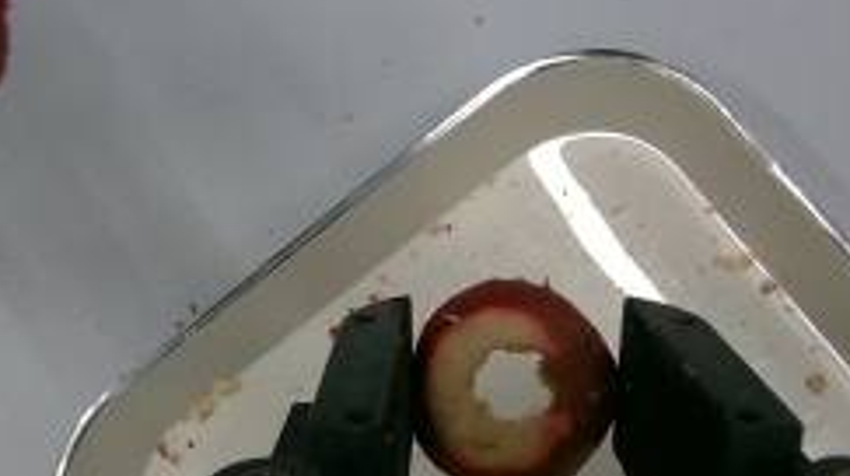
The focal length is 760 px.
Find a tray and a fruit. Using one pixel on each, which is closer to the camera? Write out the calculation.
Tray: pixel (592, 183), depth ≈ 15.1 cm
Fruit: pixel (508, 456), depth ≈ 8.5 cm
Comparison: 8.5 < 15.1
Closer: fruit
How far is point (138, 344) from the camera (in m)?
0.17
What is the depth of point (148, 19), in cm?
17.8
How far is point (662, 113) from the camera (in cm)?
14.1
